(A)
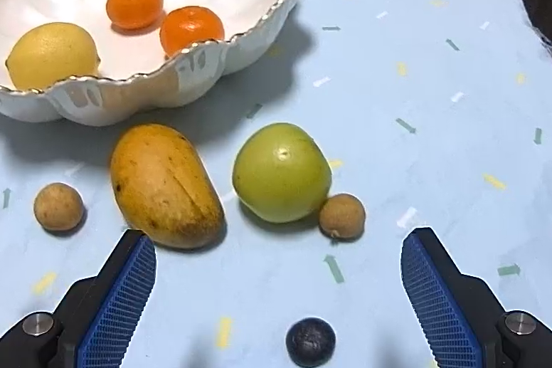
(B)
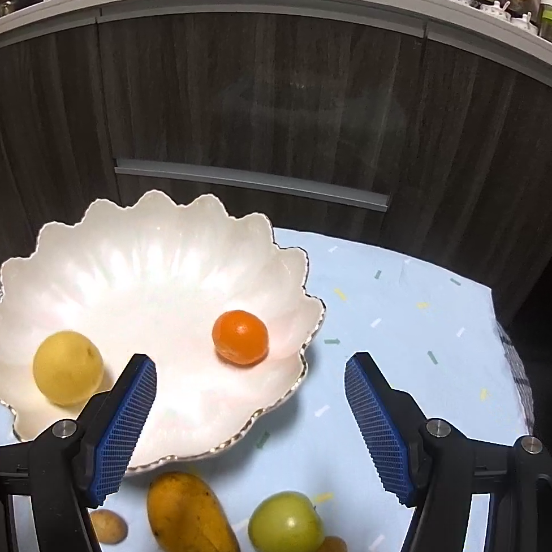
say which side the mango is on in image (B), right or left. left
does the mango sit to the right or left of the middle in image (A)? left
